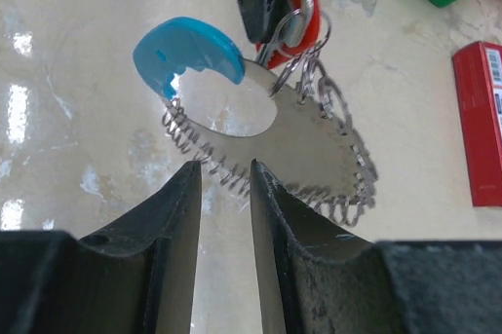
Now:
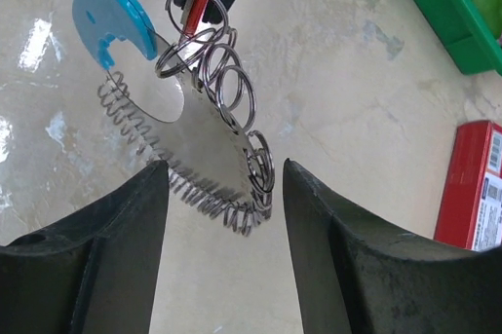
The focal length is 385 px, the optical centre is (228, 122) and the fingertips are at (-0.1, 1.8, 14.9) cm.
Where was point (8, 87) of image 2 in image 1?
[32, 158]
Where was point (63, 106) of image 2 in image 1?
[90, 159]
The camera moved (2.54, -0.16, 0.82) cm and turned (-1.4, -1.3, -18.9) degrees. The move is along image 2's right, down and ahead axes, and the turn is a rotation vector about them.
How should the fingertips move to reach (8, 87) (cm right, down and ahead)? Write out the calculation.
Match in image 1: (32, 158)
Lens distortion: small
With the camera's turn undone = (32, 158) rotated by (1.4, 1.3, 18.9) degrees = (43, 85)
Parallax in x = 43 - 8 = 35 px
Pixels from centre = 43 - 228 = -185 px
Depth = (focal length * move right - pixels from centre * move ahead) / parallax = (385 * 2.54 - (-185) * 0.82) / 35 = (977.9 - (-151.7)) / 35 = 1129.6 / 35 = 32.3 cm
Right of the camera ~ -18.7 cm
Down from the camera ~ -3.0 cm
Offset = (right, down, depth) - fingertips = (-18.7, -3.0, 32.3) - (-0.1, 1.8, 14.9) = (-18.6, -4.8, 17.4) cm
Between the fingers? no
